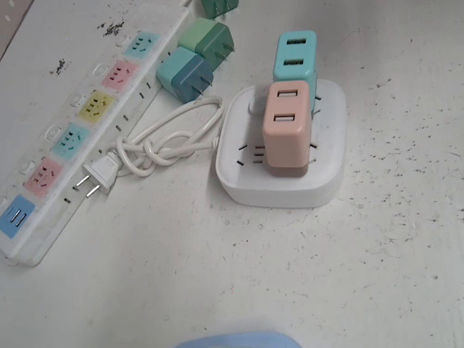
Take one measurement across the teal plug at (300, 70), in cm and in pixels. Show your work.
Real size ~ 2.7 cm
Edge pixels: (273, 70), (316, 70)
Size in pixels = 316 - 273 = 43 px
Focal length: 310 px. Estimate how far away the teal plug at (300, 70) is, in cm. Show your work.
Depth = focal length * real size / size in pixels = 310 * 2.7 / 43 = 19.5 cm
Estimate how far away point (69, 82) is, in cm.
41.3
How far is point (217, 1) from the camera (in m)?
0.361
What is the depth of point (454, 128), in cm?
23.5
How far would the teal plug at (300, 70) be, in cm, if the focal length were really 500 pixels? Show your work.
Depth = focal length * real size / size in pixels = 500 * 2.7 / 43 = 31.4 cm
